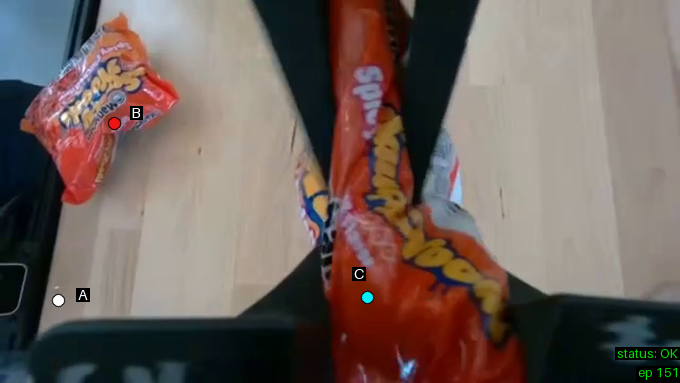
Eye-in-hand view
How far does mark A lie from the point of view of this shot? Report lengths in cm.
Roughly 28.9cm.
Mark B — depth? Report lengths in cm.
Roughly 26.5cm.
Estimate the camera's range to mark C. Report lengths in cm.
Roughly 6.2cm.
